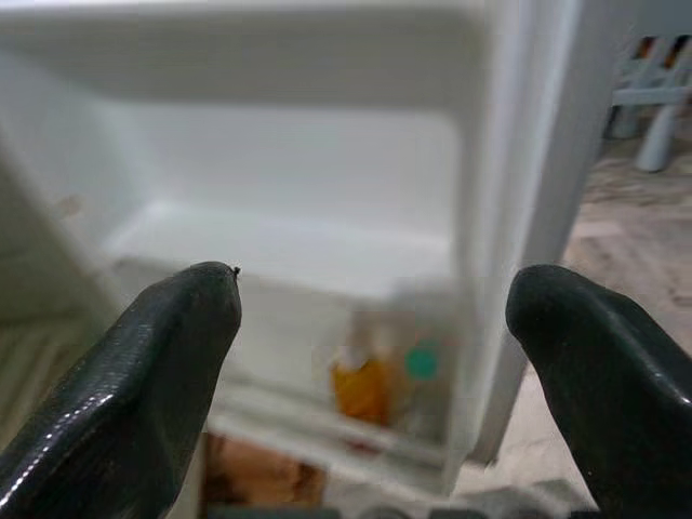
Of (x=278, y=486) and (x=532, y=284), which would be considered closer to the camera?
(x=532, y=284)

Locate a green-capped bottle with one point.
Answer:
[421, 366]

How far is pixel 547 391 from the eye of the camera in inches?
3.51

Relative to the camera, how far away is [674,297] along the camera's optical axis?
1.056 metres

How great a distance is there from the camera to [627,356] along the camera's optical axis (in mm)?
69

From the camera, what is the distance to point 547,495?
79.1 cm

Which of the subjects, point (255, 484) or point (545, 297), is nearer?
point (545, 297)

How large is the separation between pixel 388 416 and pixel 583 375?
0.478 meters

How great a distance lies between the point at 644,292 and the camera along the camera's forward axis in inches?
42.23

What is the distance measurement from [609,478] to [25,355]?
589mm

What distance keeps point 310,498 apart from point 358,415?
16.94 inches

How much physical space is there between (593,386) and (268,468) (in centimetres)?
84.0

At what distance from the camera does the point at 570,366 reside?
0.269 feet

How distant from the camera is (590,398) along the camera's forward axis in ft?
0.246

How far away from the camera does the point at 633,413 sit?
0.066m

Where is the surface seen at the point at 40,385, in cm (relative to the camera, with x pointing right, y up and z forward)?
(-34.6, -14.2, 48.7)

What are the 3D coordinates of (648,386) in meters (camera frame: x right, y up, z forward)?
(0.044, -0.019, 0.064)

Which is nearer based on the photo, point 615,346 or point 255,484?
point 615,346
